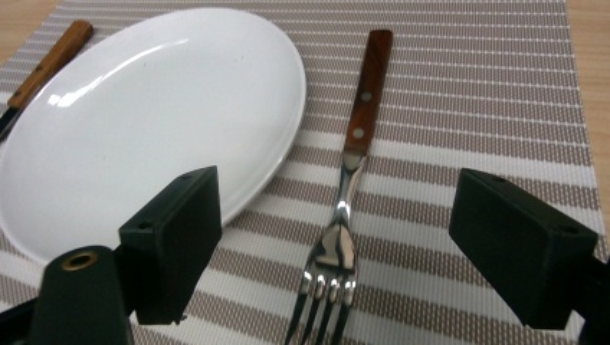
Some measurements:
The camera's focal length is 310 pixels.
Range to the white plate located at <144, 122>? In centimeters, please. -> 21.2
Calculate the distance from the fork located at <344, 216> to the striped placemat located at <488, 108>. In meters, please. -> 0.103
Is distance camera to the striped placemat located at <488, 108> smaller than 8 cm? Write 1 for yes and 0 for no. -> 0
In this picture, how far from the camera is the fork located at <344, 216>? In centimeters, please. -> 15.4
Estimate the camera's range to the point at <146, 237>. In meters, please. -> 0.065
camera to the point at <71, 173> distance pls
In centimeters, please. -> 19.9
